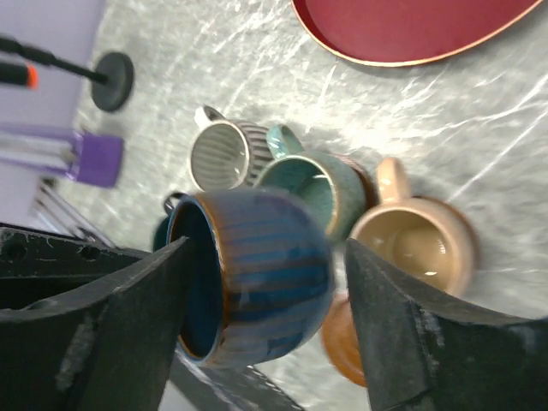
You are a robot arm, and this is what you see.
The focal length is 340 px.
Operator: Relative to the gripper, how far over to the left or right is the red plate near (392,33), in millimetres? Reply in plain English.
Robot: The sideways correction needed to align the end effector with the red plate near (392,33) is 124 millimetres right.
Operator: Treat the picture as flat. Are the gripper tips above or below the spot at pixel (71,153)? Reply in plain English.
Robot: The gripper tips appear below the spot at pixel (71,153) in the picture.
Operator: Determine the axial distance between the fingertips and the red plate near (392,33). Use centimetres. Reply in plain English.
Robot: The red plate near (392,33) lies ahead of the gripper tips, along the gripper axis, by 29 centimetres.
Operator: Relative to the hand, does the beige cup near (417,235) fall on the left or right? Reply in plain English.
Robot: Relative to the end effector, the beige cup near (417,235) falls on the right.
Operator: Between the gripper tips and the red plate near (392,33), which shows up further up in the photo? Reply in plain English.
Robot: In the photo, the red plate near (392,33) appears further up.
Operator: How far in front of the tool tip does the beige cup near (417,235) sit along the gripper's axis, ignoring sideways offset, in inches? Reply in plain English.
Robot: Measured along the approach axis, the fingertips are short of the beige cup near (417,235) by 4 inches.
